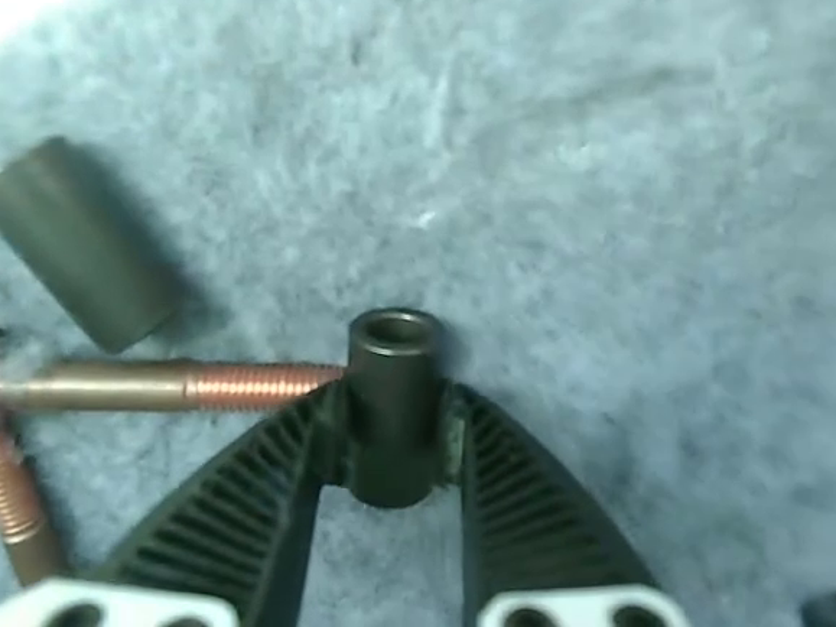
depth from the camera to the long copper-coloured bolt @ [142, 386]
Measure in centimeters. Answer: Roughly 11.5cm.
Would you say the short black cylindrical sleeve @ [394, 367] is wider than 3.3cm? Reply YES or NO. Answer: NO
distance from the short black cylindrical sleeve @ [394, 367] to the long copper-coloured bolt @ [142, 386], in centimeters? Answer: My estimate is 4.6cm.
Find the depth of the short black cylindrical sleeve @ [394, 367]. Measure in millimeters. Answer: I'd estimate 107mm.
